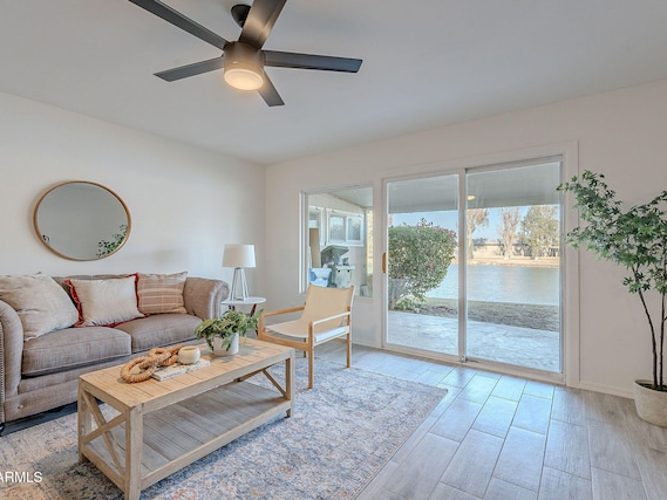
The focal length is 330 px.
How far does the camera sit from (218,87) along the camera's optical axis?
2578 mm

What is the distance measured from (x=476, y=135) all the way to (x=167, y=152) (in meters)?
3.38

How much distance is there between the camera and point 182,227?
3.91 m

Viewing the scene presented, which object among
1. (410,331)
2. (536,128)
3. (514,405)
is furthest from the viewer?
(410,331)

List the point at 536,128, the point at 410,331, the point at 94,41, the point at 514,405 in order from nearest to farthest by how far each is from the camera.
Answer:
the point at 94,41
the point at 514,405
the point at 536,128
the point at 410,331

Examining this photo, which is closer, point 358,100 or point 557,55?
point 557,55

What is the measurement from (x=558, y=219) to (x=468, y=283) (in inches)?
38.5

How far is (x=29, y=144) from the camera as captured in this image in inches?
111

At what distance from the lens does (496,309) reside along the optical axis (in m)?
3.21

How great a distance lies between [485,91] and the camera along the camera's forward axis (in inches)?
104

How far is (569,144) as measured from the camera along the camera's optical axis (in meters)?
2.76

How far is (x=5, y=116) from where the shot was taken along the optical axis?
2.68 meters

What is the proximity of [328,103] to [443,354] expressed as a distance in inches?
107

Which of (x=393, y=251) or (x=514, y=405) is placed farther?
(x=393, y=251)

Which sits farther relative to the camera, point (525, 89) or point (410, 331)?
point (410, 331)

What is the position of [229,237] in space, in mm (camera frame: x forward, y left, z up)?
(4431, 1422, 177)

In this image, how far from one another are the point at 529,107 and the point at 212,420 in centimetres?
352

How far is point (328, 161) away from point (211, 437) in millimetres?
3360

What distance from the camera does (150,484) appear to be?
4.83ft

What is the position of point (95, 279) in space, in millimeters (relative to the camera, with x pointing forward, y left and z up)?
(3025, 2216, -272)

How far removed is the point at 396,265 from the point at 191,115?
2.64 m

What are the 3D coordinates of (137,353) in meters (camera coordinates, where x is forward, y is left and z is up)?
(2.59, 1.56, -0.82)

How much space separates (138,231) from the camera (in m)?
3.52
